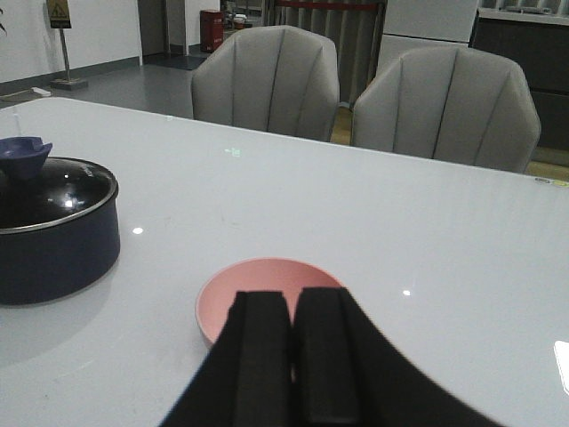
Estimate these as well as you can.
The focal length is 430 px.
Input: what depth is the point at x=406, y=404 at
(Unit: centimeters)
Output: 7.2 centimeters
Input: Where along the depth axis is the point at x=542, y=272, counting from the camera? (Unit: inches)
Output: 21.4 inches
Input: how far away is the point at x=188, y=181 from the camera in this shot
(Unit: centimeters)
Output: 71.5 centimeters
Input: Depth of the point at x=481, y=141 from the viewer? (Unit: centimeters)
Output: 120.2 centimeters
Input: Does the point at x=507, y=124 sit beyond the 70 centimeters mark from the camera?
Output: Yes
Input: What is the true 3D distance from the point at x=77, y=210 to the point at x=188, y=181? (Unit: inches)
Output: 11.4 inches
